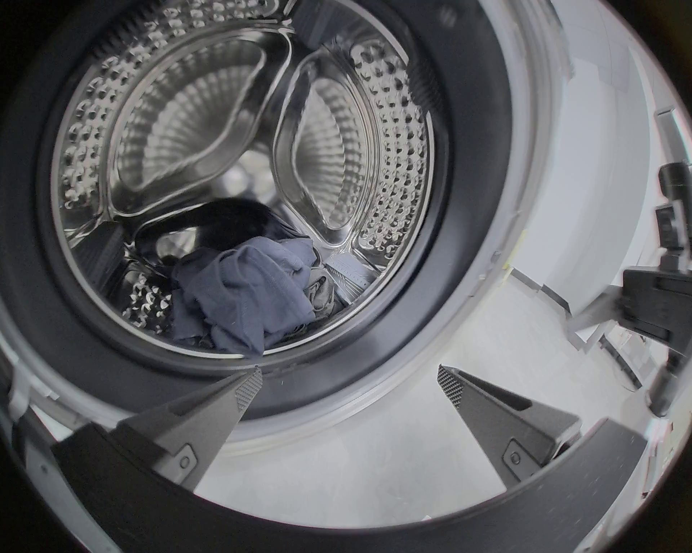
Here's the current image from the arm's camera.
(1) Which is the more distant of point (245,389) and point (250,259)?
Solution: point (250,259)
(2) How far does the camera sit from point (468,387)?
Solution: roughly 6.5 centimeters
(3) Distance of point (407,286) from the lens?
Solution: roughly 19.5 centimeters
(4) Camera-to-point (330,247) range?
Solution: roughly 39.7 centimeters
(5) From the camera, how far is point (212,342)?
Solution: roughly 16.4 centimeters
